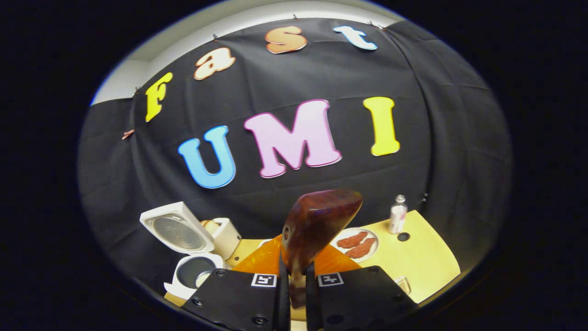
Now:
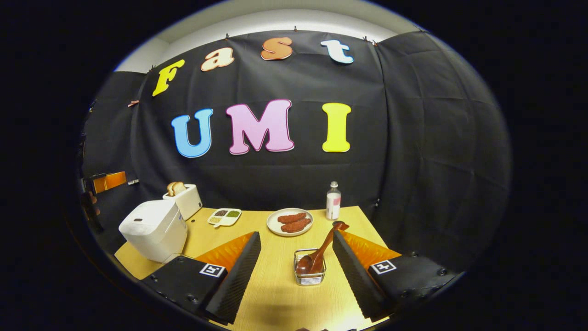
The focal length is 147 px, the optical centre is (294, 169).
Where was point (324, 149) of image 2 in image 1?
[374, 153]
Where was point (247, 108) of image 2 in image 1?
[273, 118]
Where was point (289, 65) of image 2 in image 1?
[308, 57]
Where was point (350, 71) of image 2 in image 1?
[378, 58]
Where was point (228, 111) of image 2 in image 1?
[247, 125]
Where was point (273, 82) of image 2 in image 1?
[296, 80]
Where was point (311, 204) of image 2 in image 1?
[365, 219]
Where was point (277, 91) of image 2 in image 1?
[304, 90]
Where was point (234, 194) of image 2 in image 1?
[276, 221]
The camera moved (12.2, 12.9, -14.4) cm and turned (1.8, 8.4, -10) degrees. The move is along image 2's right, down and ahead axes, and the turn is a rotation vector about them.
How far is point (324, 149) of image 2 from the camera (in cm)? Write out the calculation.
Same point in image 1: (374, 153)
Lens distortion: too large to triangulate
Depth: about 82.4 cm
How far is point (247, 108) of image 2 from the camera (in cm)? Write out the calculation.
Same point in image 1: (273, 118)
Lens distortion: too large to triangulate
Depth: about 70.9 cm
